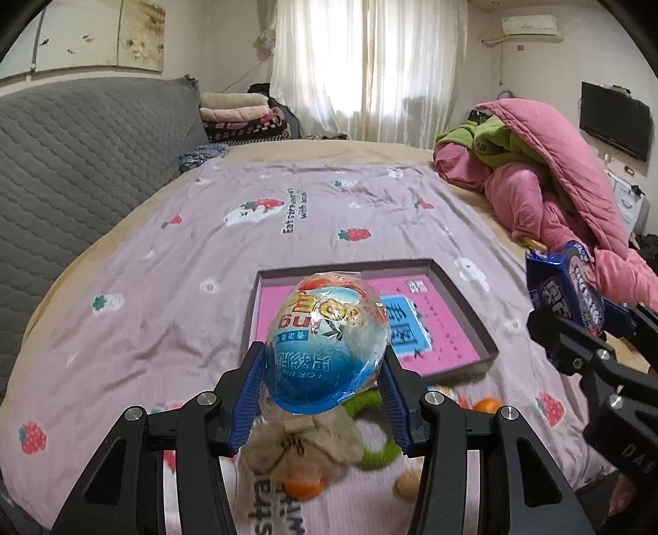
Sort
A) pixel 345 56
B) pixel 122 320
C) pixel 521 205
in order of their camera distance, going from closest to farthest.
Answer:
pixel 122 320 → pixel 521 205 → pixel 345 56

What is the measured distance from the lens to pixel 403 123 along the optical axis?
2.555 m

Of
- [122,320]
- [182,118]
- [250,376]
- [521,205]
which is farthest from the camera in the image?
[182,118]

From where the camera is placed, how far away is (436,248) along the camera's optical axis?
526mm

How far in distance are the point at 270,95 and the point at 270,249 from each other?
2.442 m

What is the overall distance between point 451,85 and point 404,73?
1.971ft

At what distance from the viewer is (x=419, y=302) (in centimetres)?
38.7

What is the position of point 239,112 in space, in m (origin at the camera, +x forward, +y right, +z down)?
(1.557, -0.633, -1.117)

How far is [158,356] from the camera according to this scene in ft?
0.947

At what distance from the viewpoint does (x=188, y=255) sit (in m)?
0.473

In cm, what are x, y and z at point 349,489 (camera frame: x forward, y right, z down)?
(17.8, 2.1, 20.5)

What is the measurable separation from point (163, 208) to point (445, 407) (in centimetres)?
82.3

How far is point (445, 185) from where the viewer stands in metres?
0.899

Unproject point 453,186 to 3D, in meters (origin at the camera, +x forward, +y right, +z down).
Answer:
(0.916, 0.490, -0.326)

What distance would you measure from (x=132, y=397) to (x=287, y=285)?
0.294 meters

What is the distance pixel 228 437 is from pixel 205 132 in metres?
1.993

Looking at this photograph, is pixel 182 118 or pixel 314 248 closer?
pixel 314 248

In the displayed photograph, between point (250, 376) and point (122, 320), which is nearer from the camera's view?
point (250, 376)

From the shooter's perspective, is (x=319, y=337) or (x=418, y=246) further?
(x=418, y=246)

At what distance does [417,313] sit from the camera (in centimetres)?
36.6

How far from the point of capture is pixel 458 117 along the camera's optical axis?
2.509 m

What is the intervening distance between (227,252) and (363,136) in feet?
8.532

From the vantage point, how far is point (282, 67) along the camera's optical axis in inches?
80.39
